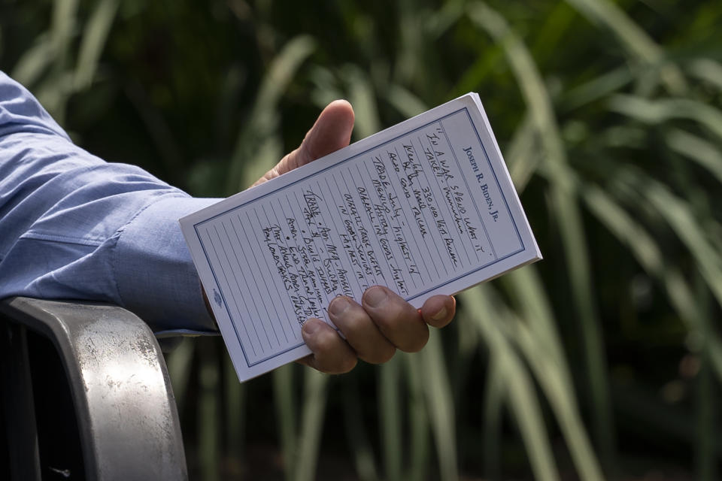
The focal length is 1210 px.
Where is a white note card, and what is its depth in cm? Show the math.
Location: (360, 231)
Endpoints: (207, 291), (505, 171)
Size in the image = √((505 - 207)² + (291 - 171)²) = 321 px
Actual size ≈ 17.5 cm
Distance from the camera = focal length × actual size / size in the image = 1210 × 17.5 / 321 = 66.0 cm
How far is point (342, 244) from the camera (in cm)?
65.8
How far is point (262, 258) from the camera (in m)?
0.665
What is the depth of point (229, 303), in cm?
66.0
